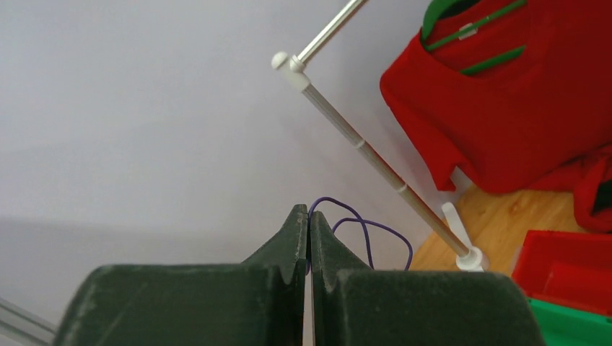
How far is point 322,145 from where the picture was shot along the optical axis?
26.48 inches

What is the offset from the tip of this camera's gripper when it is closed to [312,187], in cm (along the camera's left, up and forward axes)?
(-0.4, -0.7, 53.2)

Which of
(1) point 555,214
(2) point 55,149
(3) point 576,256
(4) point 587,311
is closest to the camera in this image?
(4) point 587,311

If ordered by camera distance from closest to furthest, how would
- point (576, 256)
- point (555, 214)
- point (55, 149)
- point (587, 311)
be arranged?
1. point (587, 311)
2. point (576, 256)
3. point (55, 149)
4. point (555, 214)

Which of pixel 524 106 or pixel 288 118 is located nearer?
pixel 524 106

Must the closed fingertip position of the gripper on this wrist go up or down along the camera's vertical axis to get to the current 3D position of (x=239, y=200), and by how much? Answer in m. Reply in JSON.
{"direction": "down", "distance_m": 0.032}

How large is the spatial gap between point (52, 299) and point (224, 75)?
51.7 cm

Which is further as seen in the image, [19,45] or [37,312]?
[37,312]

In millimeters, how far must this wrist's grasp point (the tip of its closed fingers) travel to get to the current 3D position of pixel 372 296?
117

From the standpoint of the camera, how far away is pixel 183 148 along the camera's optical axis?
59.0 centimetres

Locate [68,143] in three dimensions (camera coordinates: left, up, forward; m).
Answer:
(0.419, 0.056, 0.530)

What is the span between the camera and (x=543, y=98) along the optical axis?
1.503 feet

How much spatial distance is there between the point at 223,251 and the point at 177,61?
0.38 meters

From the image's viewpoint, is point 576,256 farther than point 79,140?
No

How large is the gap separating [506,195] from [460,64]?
1.219ft

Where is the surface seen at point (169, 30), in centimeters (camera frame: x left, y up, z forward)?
(25.5, 26.1, 55.4)

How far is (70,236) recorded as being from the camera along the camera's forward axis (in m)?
0.55

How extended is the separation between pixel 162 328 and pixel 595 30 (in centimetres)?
52.1

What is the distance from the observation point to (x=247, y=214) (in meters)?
0.65

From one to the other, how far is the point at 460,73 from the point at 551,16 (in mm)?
135

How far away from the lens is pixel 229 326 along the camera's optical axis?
0.101 feet

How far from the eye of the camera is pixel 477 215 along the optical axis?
722 mm

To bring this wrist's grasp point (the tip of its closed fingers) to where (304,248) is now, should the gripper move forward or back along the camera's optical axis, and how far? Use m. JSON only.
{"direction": "back", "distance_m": 0.053}

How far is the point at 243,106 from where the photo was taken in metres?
0.61

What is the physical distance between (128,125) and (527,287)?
2.398 feet

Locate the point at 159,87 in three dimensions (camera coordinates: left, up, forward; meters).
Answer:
(0.276, 0.161, 0.563)

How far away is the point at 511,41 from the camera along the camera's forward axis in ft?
1.40
